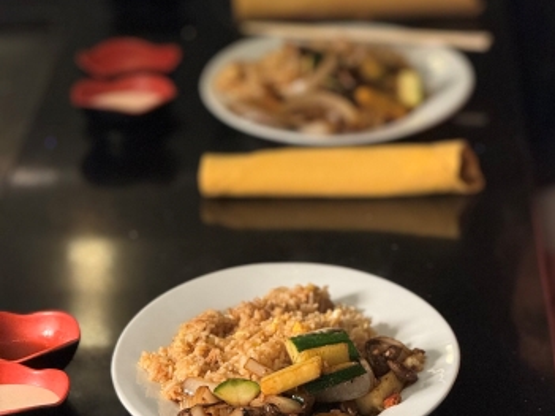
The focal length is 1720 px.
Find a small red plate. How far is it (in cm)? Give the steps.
Position in the image: (124, 94)
Edge pixels: (70, 97), (176, 90)
Span in the image = sqrt((176 - 70)**2 + (97 - 90)**2) = 106 px
Actual span ~ 10.2 cm
Distance = focal length * actual span / span in the image = 1720 * 10.2 / 106 = 165.5 cm
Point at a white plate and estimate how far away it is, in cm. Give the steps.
Position in the image: (258, 282)
Edge pixels: (113, 358), (457, 345)
Span in the image = sqrt((457 - 113)**2 + (358 - 345)**2) = 344 px
Actual span ~ 25.2 cm
Distance = focal length * actual span / span in the image = 1720 * 25.2 / 344 = 126.0 cm
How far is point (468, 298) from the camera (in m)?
1.370
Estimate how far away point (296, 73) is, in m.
1.674
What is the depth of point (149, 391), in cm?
119.1
